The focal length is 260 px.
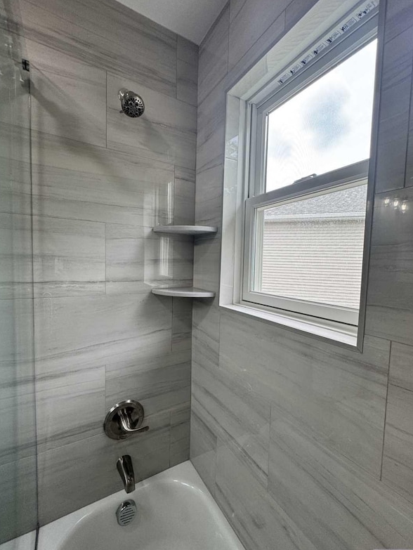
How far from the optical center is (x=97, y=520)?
3.70ft

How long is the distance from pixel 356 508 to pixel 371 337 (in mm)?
436

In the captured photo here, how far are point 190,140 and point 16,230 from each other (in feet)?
2.95

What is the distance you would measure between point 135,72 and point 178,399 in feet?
5.27

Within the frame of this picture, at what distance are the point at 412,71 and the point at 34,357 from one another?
4.72 ft

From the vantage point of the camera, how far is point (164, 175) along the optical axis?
1261 mm

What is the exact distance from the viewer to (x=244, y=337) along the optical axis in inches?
39.8

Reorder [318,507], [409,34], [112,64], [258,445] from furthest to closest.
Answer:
[112,64] → [258,445] → [318,507] → [409,34]

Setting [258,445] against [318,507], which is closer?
[318,507]

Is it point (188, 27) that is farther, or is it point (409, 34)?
point (188, 27)

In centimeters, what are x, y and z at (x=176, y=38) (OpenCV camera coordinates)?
(-14, -115, 125)

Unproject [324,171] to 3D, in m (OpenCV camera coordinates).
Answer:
(0.40, -0.35, 0.87)

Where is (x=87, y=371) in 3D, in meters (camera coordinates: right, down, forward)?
(-0.53, 0.43, 1.13)

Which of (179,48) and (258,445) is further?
(179,48)

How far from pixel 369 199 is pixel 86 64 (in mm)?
1210

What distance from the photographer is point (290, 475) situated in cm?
81

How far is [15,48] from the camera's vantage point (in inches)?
35.8

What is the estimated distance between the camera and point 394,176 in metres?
0.56

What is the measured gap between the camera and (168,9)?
114cm

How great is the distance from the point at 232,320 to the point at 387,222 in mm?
665

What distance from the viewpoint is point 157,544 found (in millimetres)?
1193

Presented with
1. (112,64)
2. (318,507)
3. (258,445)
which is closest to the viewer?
(318,507)

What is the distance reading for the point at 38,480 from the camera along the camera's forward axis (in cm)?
106
